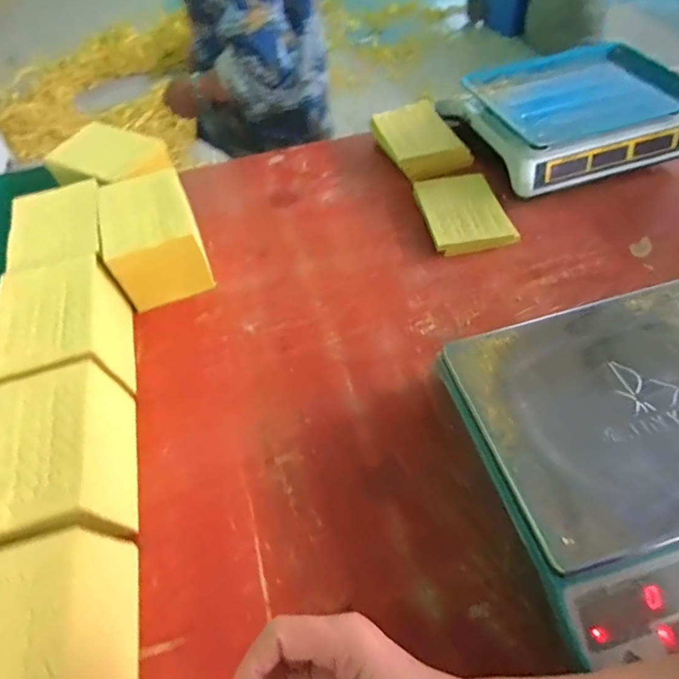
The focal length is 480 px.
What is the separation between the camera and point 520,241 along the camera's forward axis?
721 millimetres

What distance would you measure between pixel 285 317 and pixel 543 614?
440 mm

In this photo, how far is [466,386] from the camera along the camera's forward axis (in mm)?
478

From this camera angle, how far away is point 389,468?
1.749 ft

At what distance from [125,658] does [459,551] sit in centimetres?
31.9

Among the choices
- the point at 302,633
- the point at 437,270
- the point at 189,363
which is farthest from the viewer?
the point at 437,270

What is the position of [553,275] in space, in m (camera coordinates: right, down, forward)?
(0.302, -0.091, 0.684)

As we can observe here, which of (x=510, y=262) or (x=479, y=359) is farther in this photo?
(x=510, y=262)

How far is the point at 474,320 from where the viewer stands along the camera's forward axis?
0.648 metres

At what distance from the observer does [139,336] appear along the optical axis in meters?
0.661

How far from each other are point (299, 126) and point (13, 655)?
1.081 m

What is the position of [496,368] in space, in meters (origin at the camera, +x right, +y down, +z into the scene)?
(0.154, 0.028, 0.479)

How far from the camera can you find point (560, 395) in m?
0.464

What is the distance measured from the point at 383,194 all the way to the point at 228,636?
0.656m

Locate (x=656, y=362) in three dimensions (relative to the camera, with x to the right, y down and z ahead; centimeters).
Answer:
(31.0, 2.1, 48.0)

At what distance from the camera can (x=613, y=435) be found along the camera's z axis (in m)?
0.441

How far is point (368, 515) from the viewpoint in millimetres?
510

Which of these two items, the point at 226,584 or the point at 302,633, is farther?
the point at 226,584

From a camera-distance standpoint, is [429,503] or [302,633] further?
[429,503]

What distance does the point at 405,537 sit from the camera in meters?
0.494

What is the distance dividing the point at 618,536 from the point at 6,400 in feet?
1.887

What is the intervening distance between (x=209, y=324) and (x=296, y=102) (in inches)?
26.20

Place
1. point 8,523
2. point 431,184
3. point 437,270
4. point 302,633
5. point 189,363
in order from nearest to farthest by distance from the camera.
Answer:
point 302,633, point 8,523, point 189,363, point 437,270, point 431,184
